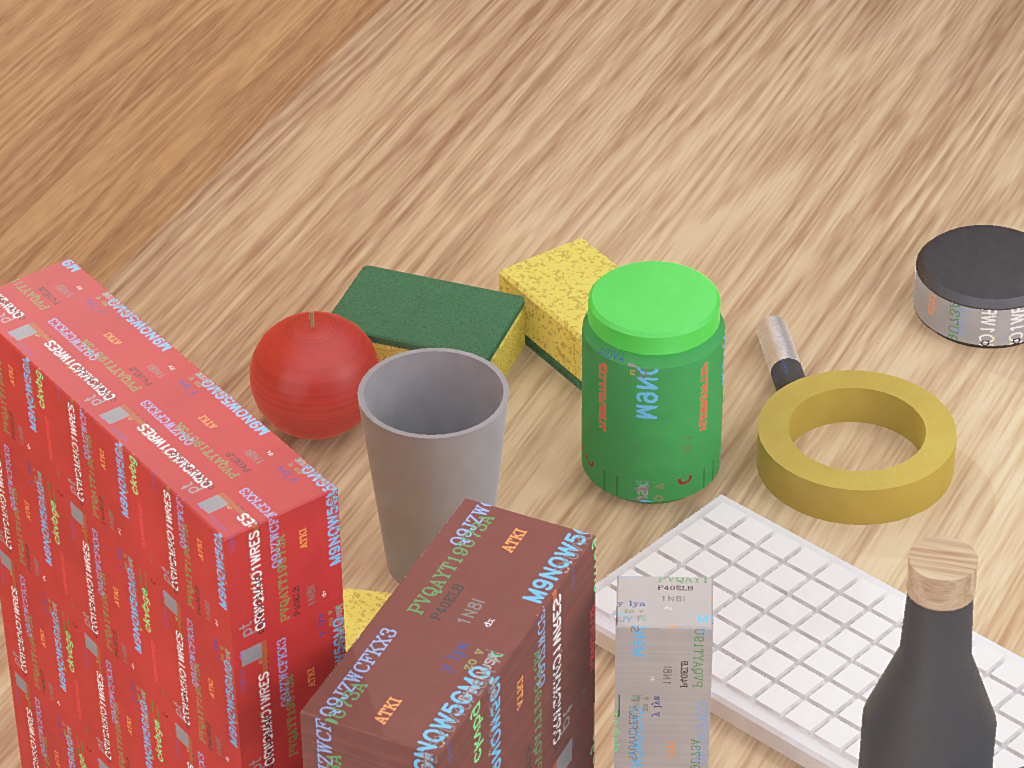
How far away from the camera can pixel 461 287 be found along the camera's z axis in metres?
1.977

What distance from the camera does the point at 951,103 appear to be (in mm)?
2201

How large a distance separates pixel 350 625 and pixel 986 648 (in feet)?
1.067

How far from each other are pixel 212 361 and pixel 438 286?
0.454 ft

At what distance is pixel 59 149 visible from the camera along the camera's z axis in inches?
76.88

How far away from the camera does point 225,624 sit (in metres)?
1.423

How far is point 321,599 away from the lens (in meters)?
1.446

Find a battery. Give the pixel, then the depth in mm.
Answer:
(779, 351), 1954 mm

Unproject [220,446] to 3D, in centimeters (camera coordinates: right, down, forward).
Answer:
(-12.3, 2.6, 144.1)

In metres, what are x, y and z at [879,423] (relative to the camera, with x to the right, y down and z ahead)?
(0.207, 0.022, 1.925)

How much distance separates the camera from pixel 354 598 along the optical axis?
1749mm

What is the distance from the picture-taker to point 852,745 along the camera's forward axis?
168.9cm

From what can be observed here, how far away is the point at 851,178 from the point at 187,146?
413 mm

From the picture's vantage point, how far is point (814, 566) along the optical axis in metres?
1.800

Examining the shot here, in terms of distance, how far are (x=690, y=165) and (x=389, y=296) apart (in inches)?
10.50

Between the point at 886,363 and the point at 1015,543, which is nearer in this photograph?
the point at 1015,543

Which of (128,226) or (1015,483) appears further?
(128,226)

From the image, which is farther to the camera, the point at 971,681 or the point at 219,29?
the point at 219,29
